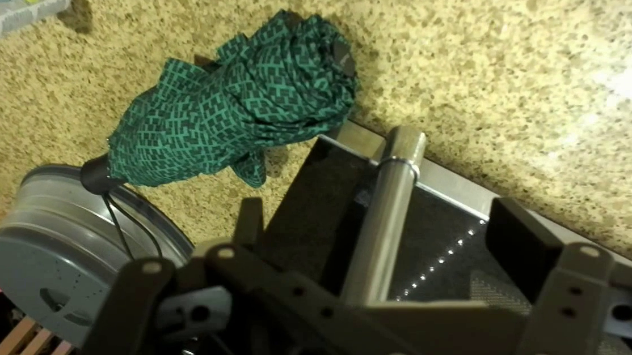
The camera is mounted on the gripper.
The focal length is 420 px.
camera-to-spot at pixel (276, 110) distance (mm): 221
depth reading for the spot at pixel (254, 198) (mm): 154
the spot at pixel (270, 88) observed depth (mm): 218
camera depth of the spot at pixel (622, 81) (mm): 220
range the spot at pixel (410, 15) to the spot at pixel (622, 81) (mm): 114
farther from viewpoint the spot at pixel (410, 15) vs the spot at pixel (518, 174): spot at pixel (518, 174)
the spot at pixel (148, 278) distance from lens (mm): 101
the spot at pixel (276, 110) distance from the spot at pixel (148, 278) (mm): 136
